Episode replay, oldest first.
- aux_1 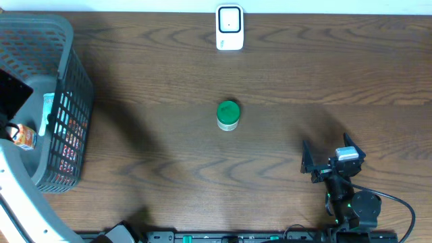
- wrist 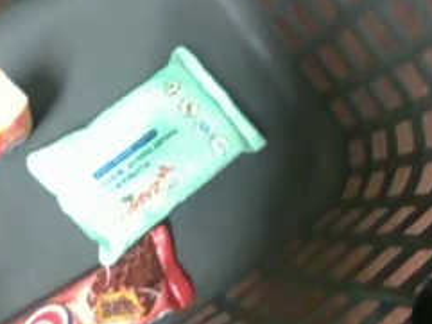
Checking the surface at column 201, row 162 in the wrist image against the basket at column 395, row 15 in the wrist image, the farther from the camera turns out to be the surface at column 201, row 162 in the wrist image.
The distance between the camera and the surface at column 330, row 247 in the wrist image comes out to 34 centimetres.
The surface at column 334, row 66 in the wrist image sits 39 centimetres from the camera.
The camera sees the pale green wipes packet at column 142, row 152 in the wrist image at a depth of 36 centimetres.
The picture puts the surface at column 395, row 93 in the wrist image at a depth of 36 centimetres.
